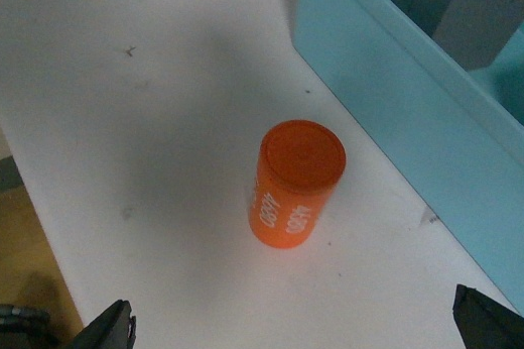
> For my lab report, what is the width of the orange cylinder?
Around 40 millimetres.
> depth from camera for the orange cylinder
Around 207 millimetres.
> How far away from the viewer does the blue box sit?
Around 235 millimetres.
